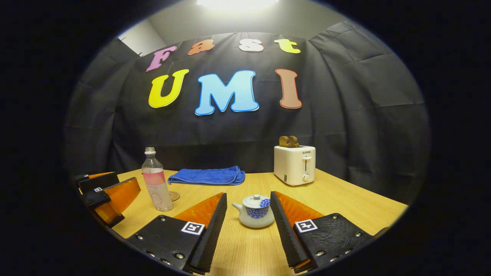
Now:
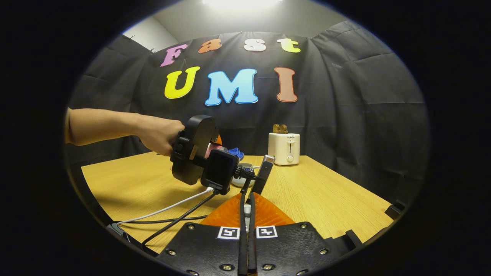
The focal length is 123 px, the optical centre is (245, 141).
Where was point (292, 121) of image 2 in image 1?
[298, 130]
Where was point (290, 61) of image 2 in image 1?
[291, 62]
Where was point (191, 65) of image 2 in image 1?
[179, 68]
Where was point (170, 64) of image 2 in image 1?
[156, 69]
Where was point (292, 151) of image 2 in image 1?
[308, 169]
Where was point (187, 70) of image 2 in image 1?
[174, 74]
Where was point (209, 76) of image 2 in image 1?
[200, 79]
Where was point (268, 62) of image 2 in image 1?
[267, 63]
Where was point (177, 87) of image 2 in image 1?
[162, 94]
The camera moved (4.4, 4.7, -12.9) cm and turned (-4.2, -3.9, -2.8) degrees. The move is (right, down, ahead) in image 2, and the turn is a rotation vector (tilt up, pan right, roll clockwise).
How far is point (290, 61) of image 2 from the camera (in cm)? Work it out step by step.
Match in image 1: (291, 62)
Lens distortion: too large to triangulate
Estimated depth: about 70.8 cm
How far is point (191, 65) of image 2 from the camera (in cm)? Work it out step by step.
Match in image 1: (179, 68)
Lens distortion: too large to triangulate
Estimated depth: about 73.9 cm
